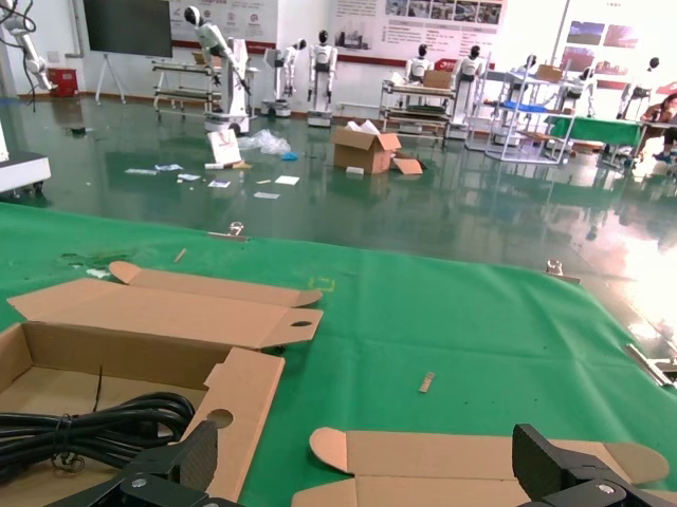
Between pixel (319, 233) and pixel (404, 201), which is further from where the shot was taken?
pixel (404, 201)

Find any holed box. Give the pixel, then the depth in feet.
(237, 392), 1 ft

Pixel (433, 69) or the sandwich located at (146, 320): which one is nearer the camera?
not visible

